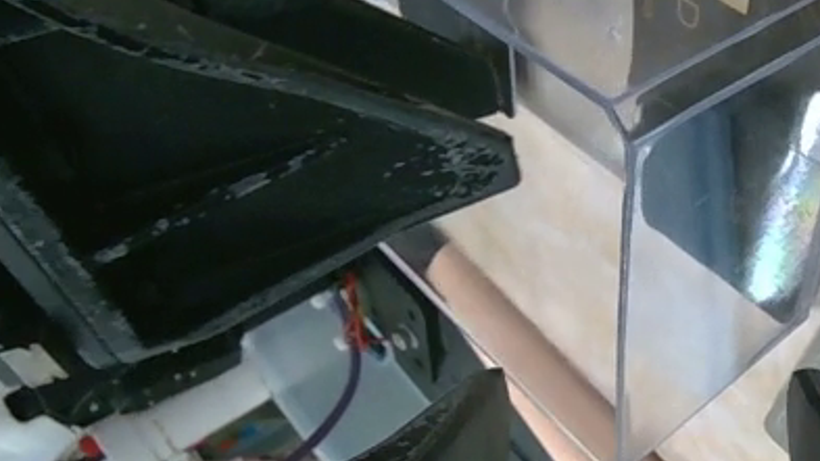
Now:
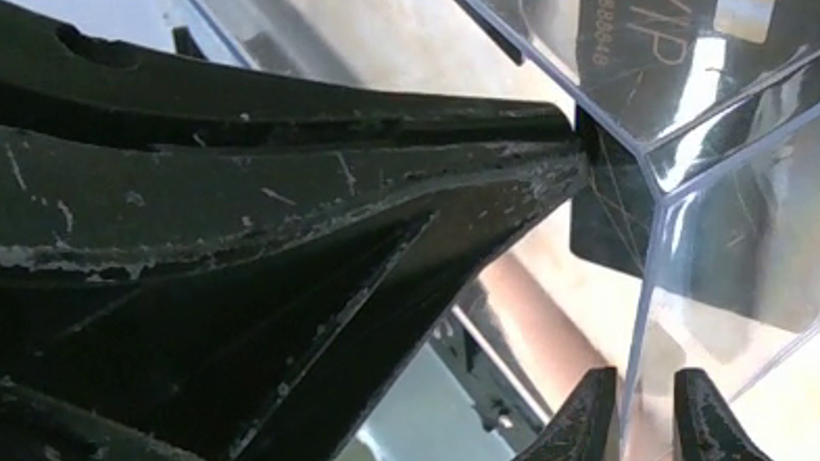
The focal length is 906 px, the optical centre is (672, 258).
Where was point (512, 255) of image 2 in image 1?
[472, 255]
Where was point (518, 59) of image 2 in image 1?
hidden
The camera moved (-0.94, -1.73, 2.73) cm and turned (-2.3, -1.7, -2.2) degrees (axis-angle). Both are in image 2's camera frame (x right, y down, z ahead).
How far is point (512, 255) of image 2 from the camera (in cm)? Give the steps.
Same point in image 1: (472, 255)
Lens distortion: small
With the camera's turn undone = (472, 255) rotated by (2.3, 1.7, 2.2) degrees = (501, 212)
Disparity in y = 212 - 255 = -43 px
Pixels from centre = 212 - 258 = -46 px
Depth = (focal length * move down - pixels from centre * move ahead) / disparity = (906 * (-1.73) - (-46) * 2.73) / (-43) = (-1567.38 - (-125.58)) / (-43) = -1441.8 / (-43) = 33.5 cm
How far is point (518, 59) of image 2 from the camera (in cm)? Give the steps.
Same point in image 1: hidden, so can't triangulate
Depth by eye ~ 24.9 cm
